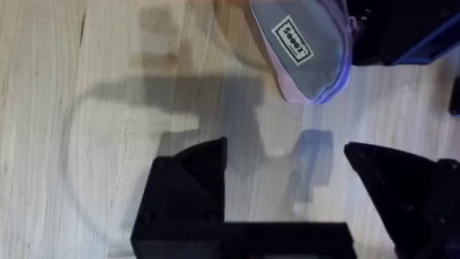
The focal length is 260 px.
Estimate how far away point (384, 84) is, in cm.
29.9
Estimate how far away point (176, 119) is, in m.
0.264
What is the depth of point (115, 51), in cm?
25.3
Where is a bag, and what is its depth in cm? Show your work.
Location: (305, 31)
Endpoints: (268, 51), (351, 51)
Span in pixels = 351 − 268 = 83 px
True span ≈ 7.6 cm
Depth = focal length × true span / span in pixels = 260 × 7.6 / 83 = 23.8 cm
